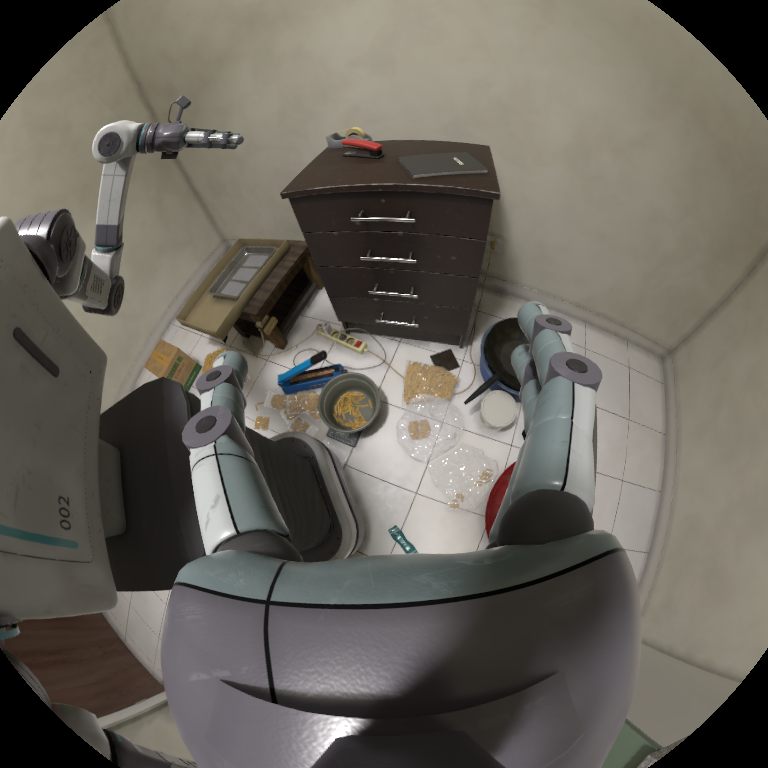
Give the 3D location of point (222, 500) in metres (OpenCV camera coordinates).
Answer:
(-0.038, 0.027, 0.054)

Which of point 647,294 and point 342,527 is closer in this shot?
point 342,527

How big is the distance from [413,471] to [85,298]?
1120 mm

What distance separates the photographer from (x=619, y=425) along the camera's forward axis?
38.55 inches

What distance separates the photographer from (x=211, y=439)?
7.2 centimetres

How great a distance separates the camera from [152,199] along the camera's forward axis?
1062 mm

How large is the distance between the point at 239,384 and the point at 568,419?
0.121m

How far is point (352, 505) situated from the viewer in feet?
2.954

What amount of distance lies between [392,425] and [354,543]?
0.494m

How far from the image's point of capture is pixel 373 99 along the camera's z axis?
65.3 centimetres

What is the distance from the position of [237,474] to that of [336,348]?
50.15 inches

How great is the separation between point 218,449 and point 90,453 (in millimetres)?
326

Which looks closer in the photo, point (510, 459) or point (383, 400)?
point (510, 459)

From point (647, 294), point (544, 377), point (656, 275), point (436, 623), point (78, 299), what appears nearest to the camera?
point (436, 623)

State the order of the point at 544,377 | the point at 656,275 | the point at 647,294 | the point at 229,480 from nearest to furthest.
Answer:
the point at 229,480 → the point at 544,377 → the point at 656,275 → the point at 647,294

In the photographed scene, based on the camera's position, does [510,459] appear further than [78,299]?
Yes

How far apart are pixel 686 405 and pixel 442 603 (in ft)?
5.434

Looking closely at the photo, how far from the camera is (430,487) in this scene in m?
1.008

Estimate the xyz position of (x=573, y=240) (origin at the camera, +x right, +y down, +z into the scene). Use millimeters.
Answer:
(788, -597, 875)

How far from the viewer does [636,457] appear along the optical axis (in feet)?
2.963

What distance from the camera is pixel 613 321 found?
109.9cm

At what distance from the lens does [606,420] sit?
100.1 cm

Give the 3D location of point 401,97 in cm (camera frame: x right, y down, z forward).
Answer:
(6.2, -101.5, 62.2)
